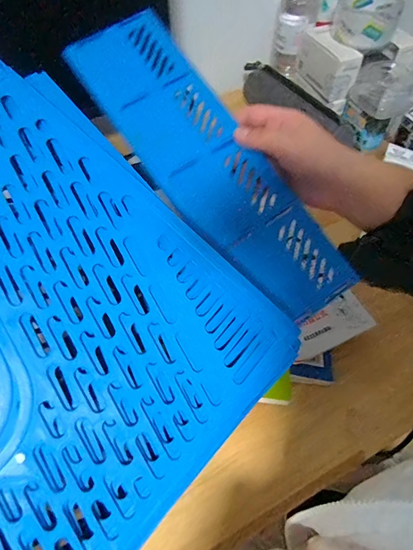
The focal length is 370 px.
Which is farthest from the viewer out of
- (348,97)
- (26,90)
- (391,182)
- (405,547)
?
(348,97)

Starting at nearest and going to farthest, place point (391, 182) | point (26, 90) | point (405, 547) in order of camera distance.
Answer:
point (405, 547) → point (26, 90) → point (391, 182)

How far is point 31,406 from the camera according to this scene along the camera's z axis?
0.201 meters

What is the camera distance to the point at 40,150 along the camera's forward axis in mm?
225

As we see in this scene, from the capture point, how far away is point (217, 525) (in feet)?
1.092

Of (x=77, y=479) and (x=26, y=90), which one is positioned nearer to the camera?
(x=77, y=479)

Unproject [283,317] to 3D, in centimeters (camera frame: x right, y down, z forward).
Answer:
(5.0, 2.8, 24.2)

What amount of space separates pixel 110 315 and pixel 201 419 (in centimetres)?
8.4

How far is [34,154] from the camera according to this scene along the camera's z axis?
0.736 ft

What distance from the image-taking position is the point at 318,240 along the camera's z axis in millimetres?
308

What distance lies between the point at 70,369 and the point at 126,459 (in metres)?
0.060

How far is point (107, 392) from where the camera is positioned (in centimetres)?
21.3

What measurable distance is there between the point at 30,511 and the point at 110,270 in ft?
0.444

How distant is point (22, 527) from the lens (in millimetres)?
193

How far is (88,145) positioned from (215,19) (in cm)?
76.3

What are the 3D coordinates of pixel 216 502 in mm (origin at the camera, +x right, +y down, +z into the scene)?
(8, 209, 342)

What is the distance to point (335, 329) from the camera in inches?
15.55

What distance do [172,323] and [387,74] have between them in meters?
0.524

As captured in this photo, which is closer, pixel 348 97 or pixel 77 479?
pixel 77 479

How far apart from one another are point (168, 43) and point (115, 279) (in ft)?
0.825

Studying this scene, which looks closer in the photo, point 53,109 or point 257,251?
point 53,109

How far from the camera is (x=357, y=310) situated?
1.345ft

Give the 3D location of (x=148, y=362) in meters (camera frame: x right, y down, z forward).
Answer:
(-0.035, 0.053, 0.222)
